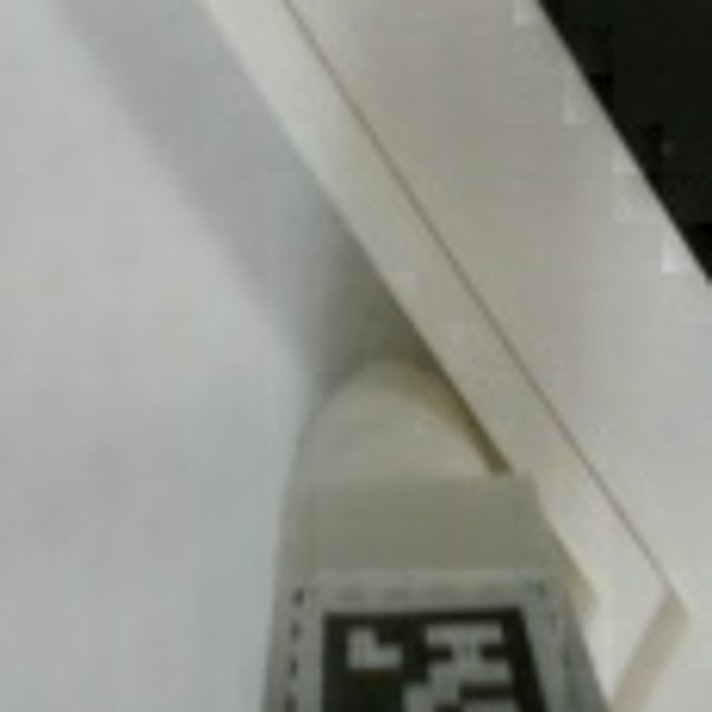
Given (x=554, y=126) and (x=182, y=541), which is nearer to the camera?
(x=554, y=126)

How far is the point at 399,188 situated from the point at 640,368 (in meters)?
0.035

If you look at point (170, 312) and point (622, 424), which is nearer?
point (622, 424)

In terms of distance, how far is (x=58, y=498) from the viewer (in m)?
0.153

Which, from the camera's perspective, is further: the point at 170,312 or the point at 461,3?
the point at 170,312

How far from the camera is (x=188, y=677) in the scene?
15.7 cm

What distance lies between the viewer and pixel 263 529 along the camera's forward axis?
0.509 ft

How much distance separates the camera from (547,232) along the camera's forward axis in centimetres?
12.7

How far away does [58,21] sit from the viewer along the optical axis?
14.7cm

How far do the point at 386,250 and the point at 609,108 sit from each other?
0.047 meters

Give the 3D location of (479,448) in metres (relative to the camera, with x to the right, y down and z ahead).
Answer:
(0.017, 0.007, 0.135)

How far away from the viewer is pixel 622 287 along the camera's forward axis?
128 mm

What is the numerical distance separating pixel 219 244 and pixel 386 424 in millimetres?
33

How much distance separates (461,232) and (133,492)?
60 millimetres

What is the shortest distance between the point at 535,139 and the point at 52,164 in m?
0.072

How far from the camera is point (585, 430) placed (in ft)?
0.427

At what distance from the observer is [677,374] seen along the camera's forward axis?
5.12 inches

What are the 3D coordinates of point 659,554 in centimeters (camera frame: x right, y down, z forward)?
(4.2, 1.5, 13.3)

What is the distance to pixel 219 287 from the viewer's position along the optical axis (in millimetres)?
151

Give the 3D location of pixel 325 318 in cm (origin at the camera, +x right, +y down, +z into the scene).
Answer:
(-0.5, -0.3, 15.2)

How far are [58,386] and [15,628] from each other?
23 millimetres
